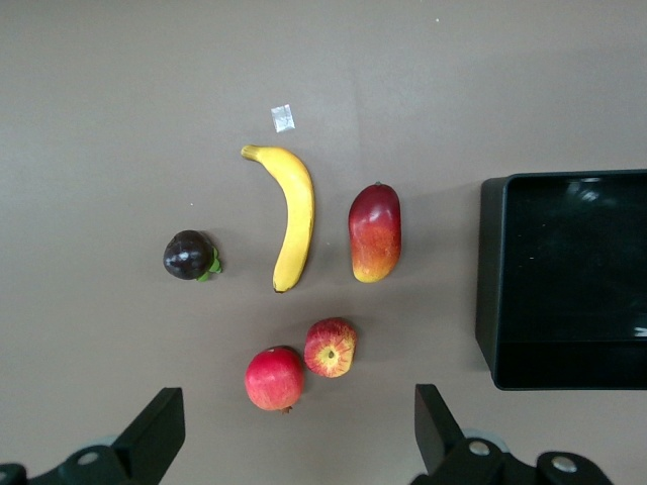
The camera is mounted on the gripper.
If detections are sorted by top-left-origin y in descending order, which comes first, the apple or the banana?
the apple

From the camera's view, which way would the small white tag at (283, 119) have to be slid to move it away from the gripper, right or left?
left

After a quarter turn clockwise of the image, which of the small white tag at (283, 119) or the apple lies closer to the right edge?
the small white tag

